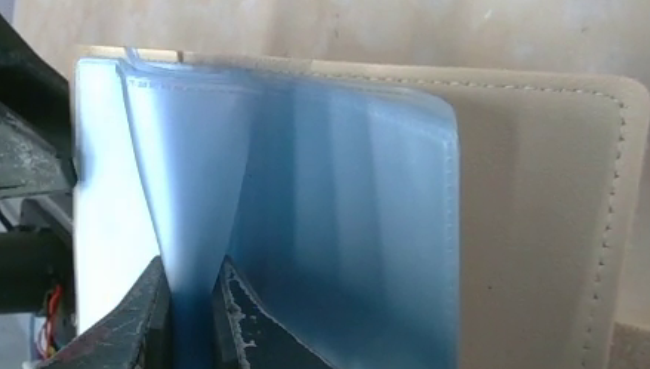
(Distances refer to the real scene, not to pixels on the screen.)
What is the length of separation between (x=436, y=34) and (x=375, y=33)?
1.07 inches

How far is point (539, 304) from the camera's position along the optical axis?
154 millimetres

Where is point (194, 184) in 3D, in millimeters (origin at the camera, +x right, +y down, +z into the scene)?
(-25, 0, 120)

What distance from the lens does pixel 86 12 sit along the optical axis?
0.455 meters

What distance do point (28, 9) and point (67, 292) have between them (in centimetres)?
29.9

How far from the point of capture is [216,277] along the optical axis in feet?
0.398

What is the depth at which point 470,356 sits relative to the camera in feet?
0.512

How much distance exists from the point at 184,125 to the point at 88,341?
0.156ft

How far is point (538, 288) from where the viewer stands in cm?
15.4

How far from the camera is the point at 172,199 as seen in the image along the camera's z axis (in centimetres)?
11.9

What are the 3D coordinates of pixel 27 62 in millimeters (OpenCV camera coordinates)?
(-100, -41, 202)

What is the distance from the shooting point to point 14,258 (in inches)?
17.21

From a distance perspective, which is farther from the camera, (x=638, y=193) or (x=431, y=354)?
(x=638, y=193)

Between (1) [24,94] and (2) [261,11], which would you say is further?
(2) [261,11]

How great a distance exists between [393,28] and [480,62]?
0.126 ft

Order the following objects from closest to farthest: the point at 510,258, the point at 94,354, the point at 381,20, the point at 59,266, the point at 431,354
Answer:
the point at 94,354 → the point at 431,354 → the point at 510,258 → the point at 381,20 → the point at 59,266

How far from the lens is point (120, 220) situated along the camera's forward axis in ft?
0.550

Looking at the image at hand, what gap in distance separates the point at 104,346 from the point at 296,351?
2.7 cm

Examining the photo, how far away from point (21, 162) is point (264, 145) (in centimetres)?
10.1

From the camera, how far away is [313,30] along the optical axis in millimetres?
257

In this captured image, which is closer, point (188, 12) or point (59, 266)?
point (188, 12)

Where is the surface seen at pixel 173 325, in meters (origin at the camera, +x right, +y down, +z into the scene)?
(-0.028, 0.026, 0.115)

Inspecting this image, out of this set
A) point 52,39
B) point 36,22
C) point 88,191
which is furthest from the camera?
point 36,22
